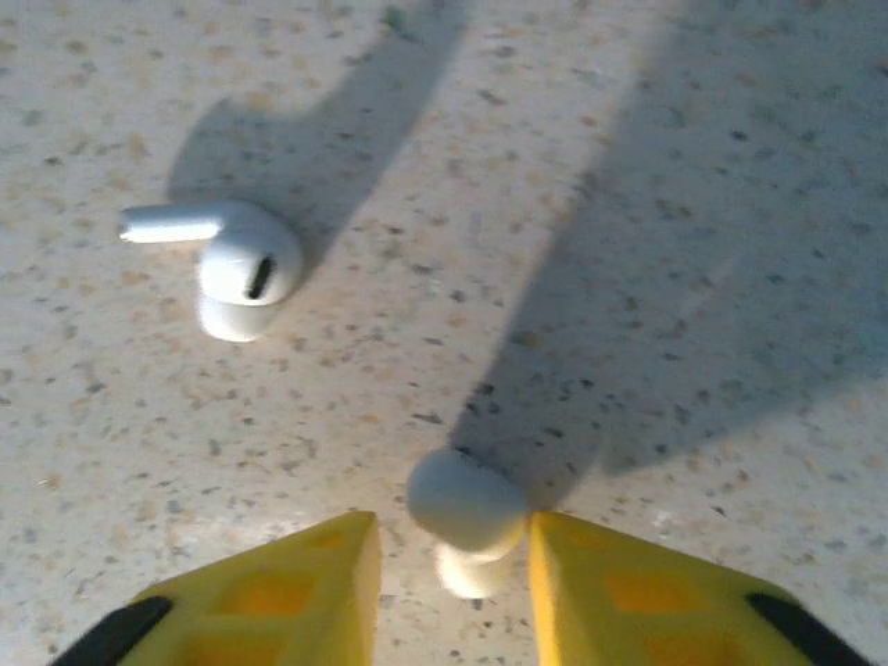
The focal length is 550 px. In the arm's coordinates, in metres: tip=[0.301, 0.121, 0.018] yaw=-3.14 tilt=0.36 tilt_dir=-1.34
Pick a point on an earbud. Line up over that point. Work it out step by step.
Earbud: at (251, 262)
Going straight down, the gripper lands at: (454, 540)
Offset right in the picture ≈ -0.030 m
Offset up in the picture ≈ 0.047 m
Picture right, in the arm's axes = (cos(yaw), sin(yaw)) = (cos(-3.14), sin(-3.14)) = (-1.000, -0.002)
Picture up, in the arm's axes = (-sin(yaw), cos(yaw)) = (0.002, -1.000)
Move = offset right × picture right + offset up × picture up = -0.030 × (-1.000, -0.002) + 0.047 × (0.002, -1.000) = (0.030, -0.047) m
New position = tip + move = (0.301, 0.121) + (0.030, -0.047) = (0.331, 0.074) m
Length of the move = √(0.030² + (-0.047)²) = 0.056 m
Lined up before moving (within 0.02 m)? 0.056 ≥ 0.02, so no
